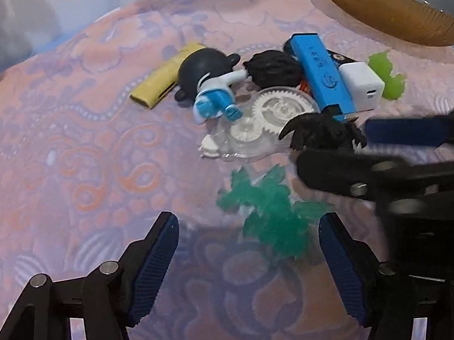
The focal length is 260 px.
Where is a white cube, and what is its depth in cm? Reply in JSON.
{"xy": [366, 86], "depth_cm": 16.7}
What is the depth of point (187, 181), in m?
0.146
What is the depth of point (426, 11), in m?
0.183
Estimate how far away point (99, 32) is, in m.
0.234
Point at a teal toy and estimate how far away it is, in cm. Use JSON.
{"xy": [278, 222], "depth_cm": 13.0}
